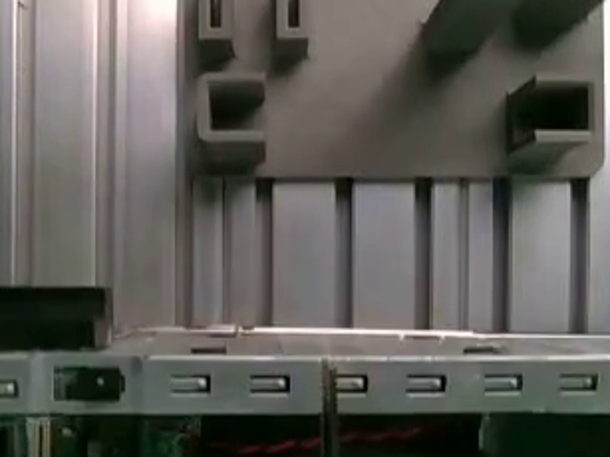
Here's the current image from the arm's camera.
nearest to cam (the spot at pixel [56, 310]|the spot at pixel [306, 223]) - the spot at pixel [56, 310]
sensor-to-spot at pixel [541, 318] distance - 15.6 in
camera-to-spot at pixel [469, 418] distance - 9.1 in
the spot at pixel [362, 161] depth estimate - 15.5 in
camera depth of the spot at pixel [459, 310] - 15.6 in
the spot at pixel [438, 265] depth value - 15.6 in
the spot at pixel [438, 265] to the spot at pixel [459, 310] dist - 1.0 in
